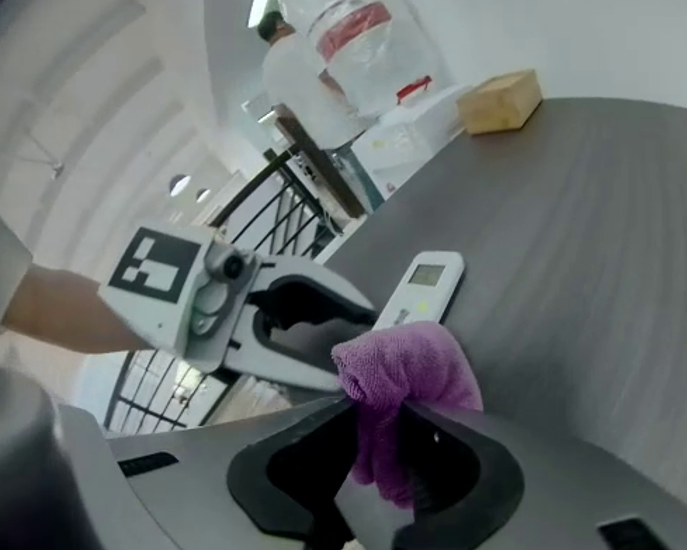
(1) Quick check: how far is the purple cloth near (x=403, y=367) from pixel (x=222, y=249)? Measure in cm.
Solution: 14.2 cm
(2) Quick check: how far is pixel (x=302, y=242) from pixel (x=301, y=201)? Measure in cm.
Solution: 43.5 cm
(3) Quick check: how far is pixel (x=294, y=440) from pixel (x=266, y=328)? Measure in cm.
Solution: 11.4 cm
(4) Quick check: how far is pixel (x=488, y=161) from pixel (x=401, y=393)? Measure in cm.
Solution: 34.6 cm
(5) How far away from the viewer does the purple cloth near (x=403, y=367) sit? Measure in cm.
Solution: 9.9 cm
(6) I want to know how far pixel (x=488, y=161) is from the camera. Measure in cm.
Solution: 25.8 cm
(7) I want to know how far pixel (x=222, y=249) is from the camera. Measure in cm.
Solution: 14.5 cm
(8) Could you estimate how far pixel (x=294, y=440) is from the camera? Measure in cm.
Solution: 6.0 cm
